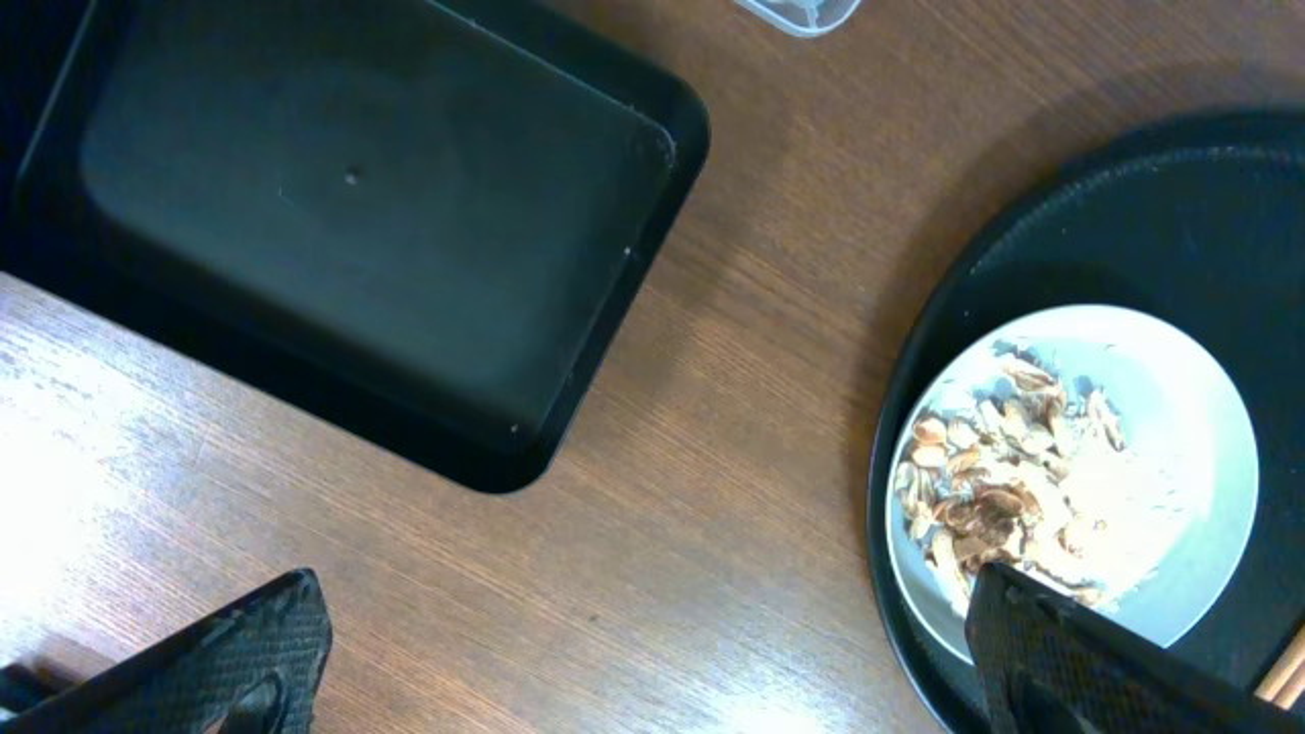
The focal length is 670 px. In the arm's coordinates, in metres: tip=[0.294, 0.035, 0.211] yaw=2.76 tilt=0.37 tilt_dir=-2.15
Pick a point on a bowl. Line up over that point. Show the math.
Bowl: at (1108, 347)
Spot straight below the gripper: (619, 397)
Offset right in the image ~ 0.239 m
Offset up in the image ~ 0.025 m
Image right, in the arm's axes = (cos(yaw), sin(yaw)) = (cos(2.76), sin(2.76)) = (-0.928, 0.372)
Image up, in the arm's axes = (-sin(yaw), cos(yaw)) = (-0.372, -0.928)
Move = offset right * image right + offset up * image up = 0.239 * (-0.928, 0.372) + 0.025 * (-0.372, -0.928) = (-0.231, 0.066) m
New position = tip + move = (0.294, 0.035) + (-0.231, 0.066) = (0.063, 0.101) m
Length of the move = sqrt((-0.231)**2 + 0.066**2) = 0.240 m
Lined up already (within 0.02 m)? 0.240 >= 0.02, so no
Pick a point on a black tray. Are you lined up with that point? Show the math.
Black tray: at (351, 190)
Spot straight below the gripper: (619, 397)
Offset right in the image ~ -0.118 m
Offset up in the image ~ 0.094 m
Image right, in the arm's axes = (cos(yaw), sin(yaw)) = (cos(2.76), sin(2.76)) = (-0.928, 0.372)
Image up, in the arm's axes = (-sin(yaw), cos(yaw)) = (-0.372, -0.928)
Move = offset right * image right + offset up * image up = -0.118 * (-0.928, 0.372) + 0.094 * (-0.372, -0.928) = (0.075, -0.131) m
New position = tip + move = (0.294, 0.035) + (0.075, -0.131) = (0.369, -0.096) m
Length of the move = sqrt(0.075**2 + (-0.131)**2) = 0.151 m
Lined up (within 0.02 m)? 0.151 >= 0.02, so no
